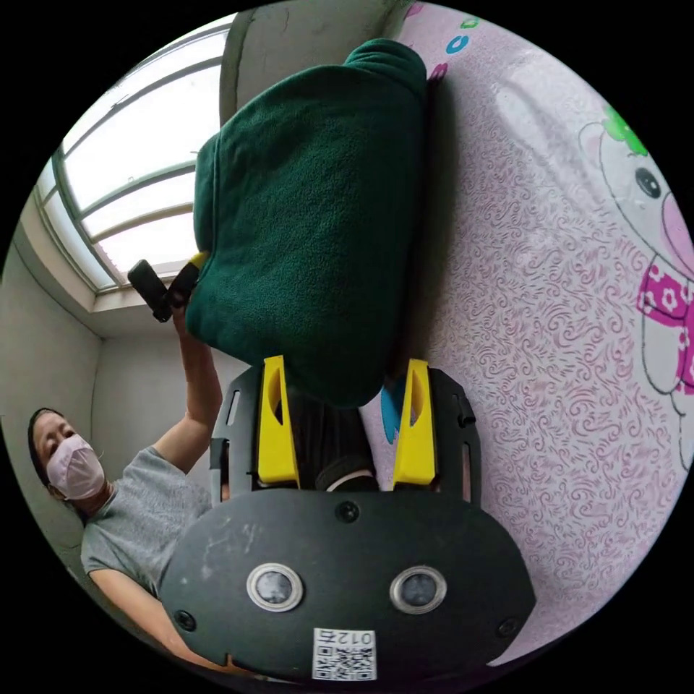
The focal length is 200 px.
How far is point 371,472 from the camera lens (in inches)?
13.59
